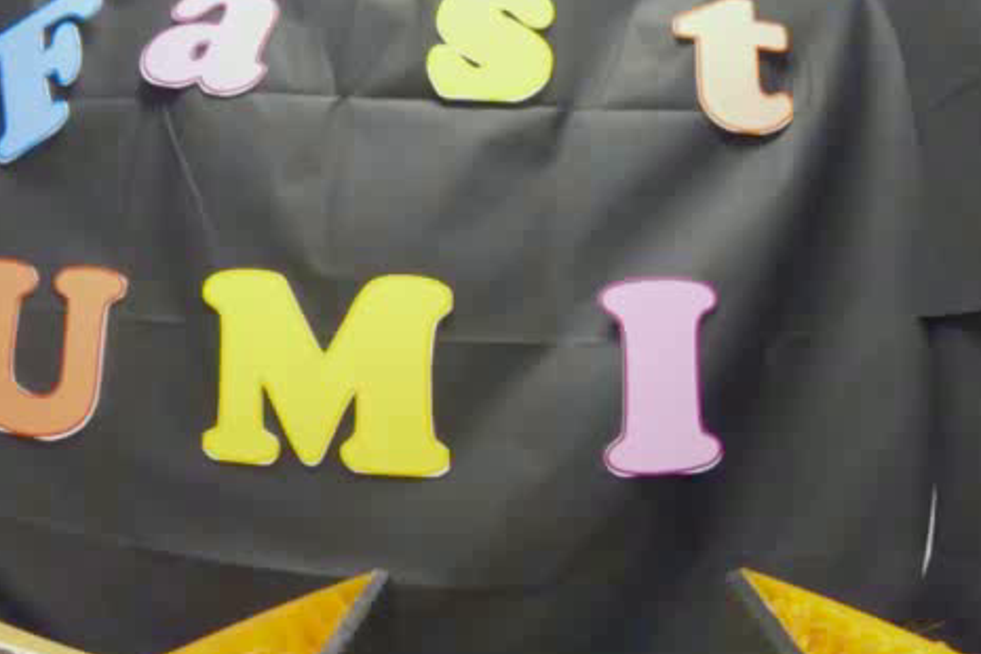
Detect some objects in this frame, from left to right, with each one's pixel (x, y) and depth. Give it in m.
yellow letter M: [378, 359]; 0.893 m
pink letter I: [657, 319]; 0.922 m

